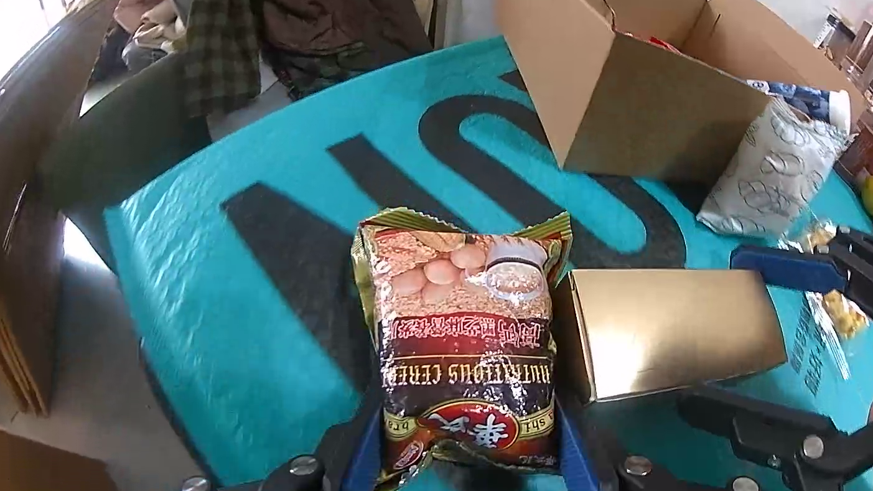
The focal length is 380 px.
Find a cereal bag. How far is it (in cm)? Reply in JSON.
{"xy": [465, 345], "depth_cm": 10.1}
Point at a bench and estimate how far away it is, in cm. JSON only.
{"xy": [232, 270], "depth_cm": 13.3}
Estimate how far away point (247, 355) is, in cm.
11.9
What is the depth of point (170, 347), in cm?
11.1
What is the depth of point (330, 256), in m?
0.147
